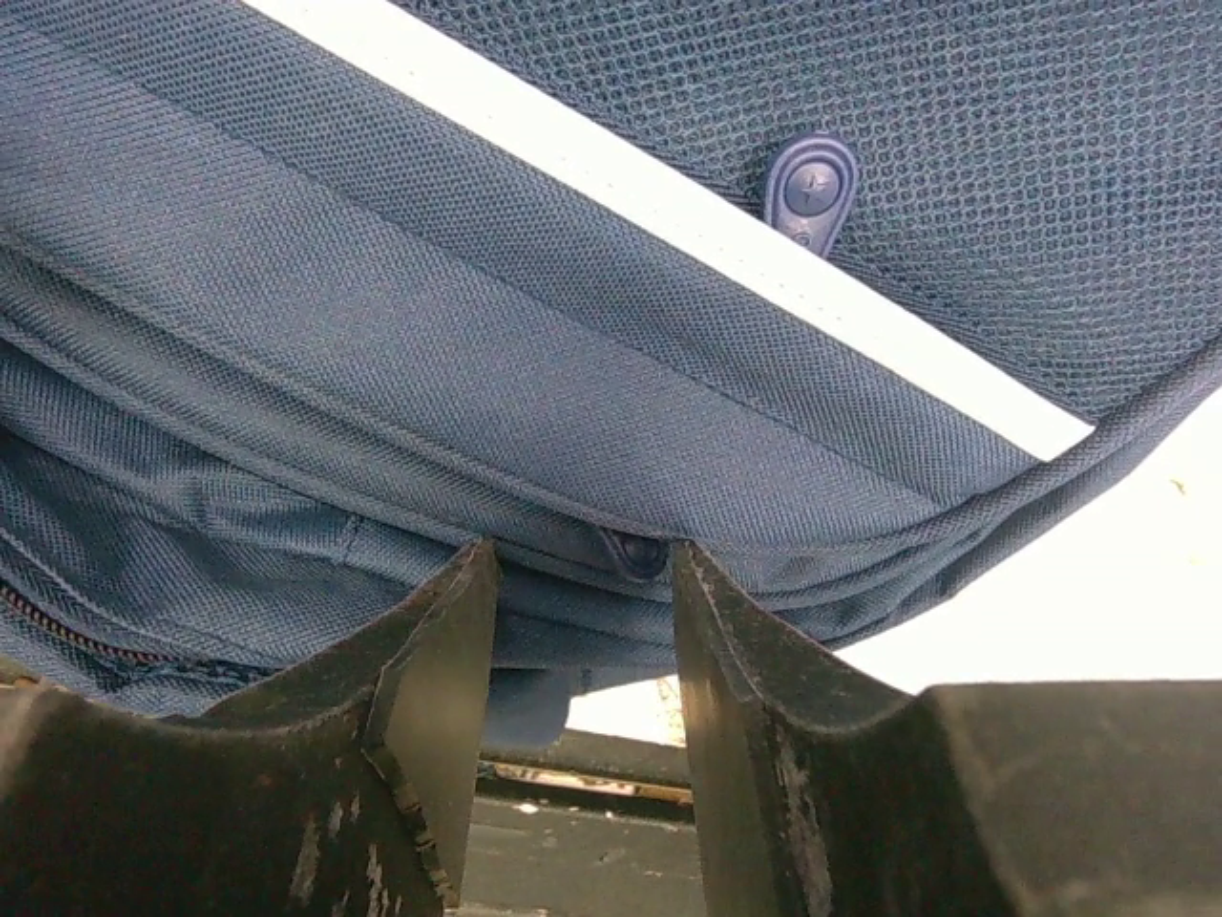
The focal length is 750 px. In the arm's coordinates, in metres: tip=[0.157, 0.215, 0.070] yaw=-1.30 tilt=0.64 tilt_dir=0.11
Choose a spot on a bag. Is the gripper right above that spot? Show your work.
Bag: pixel (354, 310)
Where the gripper would land: (587, 558)
Error right in the picture ≈ -0.036 m
Error up in the picture ≈ 0.050 m
Picture right, in the arm's axes = (cos(yaw), sin(yaw)) = (cos(-1.30), sin(-1.30)) = (0.267, -0.964)
Picture up, in the arm's axes = (-sin(yaw), cos(yaw)) = (0.964, 0.267)
Move = error right · picture right + error up · picture up = -0.036 · (0.267, -0.964) + 0.050 · (0.964, 0.267) = (0.039, 0.048) m
New position = tip + move = (0.157, 0.215) + (0.039, 0.048) = (0.196, 0.263) m
Length of the move = √(0.039² + 0.048²) = 0.062 m
Lined up (within 0.02 m)? 0.062 ≥ 0.02, so no
